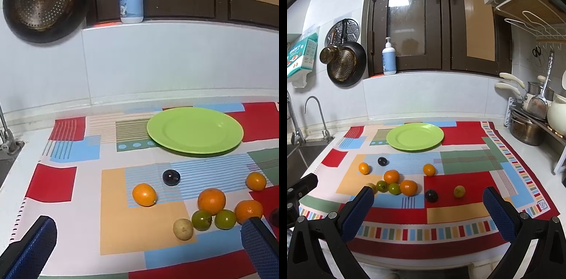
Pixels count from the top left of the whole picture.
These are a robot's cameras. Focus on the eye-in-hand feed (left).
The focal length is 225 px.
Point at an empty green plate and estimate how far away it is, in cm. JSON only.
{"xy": [194, 130], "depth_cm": 51.1}
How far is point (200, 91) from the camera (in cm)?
60.2
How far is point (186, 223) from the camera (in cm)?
27.7
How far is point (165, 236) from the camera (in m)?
0.283
